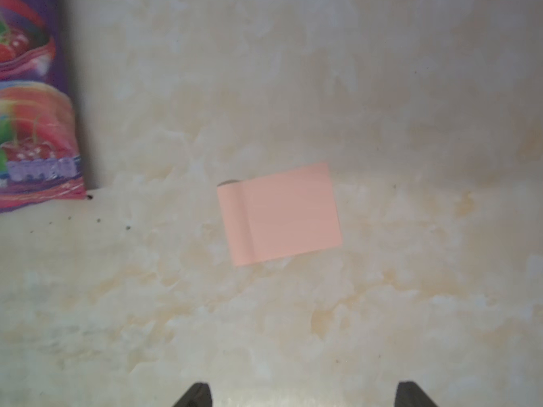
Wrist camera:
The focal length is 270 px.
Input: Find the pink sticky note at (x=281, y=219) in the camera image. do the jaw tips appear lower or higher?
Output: Lower
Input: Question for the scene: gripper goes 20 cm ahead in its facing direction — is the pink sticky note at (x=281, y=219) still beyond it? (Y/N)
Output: N
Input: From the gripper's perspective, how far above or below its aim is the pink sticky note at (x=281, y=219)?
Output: Up 1 cm
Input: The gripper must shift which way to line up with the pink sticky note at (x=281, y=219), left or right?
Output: Left
